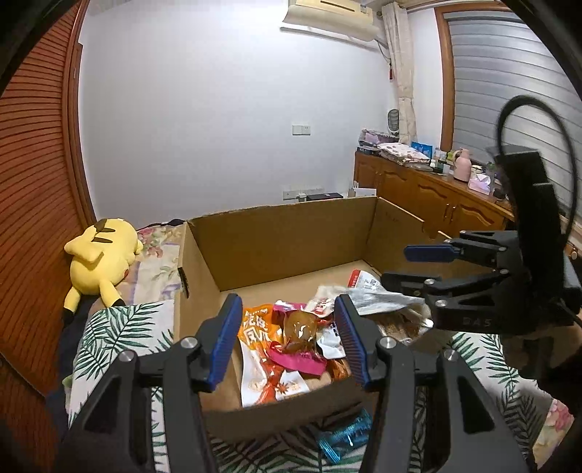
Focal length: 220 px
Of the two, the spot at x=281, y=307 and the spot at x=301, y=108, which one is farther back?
spot at x=301, y=108

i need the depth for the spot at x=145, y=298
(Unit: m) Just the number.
0.620

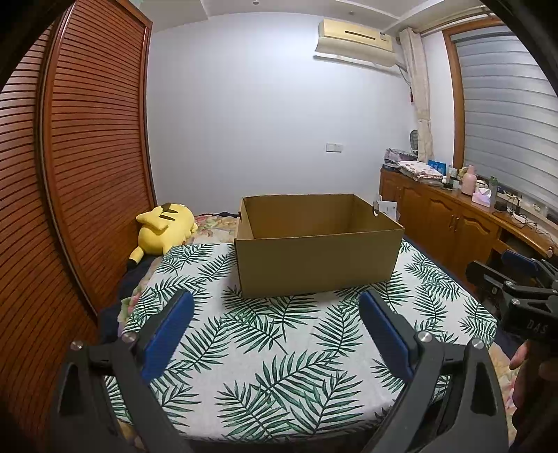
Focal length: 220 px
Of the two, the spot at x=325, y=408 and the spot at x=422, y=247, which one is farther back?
spot at x=422, y=247

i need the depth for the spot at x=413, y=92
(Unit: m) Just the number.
1.540

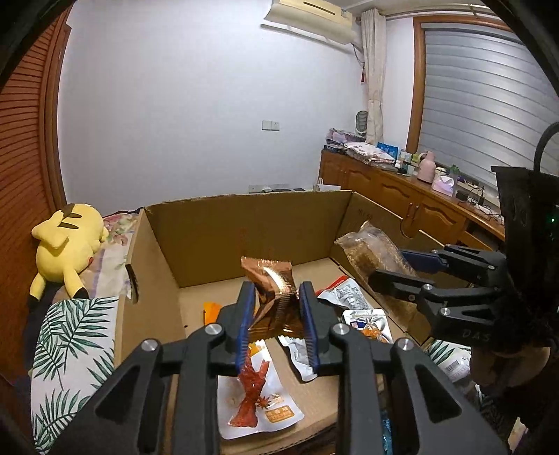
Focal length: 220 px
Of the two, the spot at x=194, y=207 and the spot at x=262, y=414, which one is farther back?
spot at x=194, y=207

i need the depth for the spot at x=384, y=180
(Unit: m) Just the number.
1.464

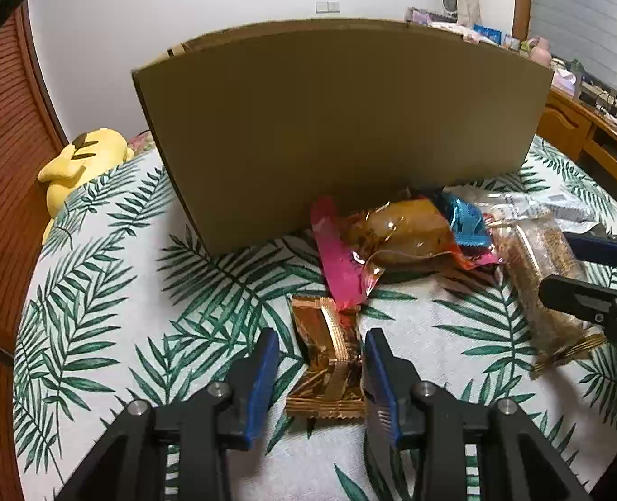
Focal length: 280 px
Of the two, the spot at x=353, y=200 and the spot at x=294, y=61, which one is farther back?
spot at x=353, y=200

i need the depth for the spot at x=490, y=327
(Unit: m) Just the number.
0.126

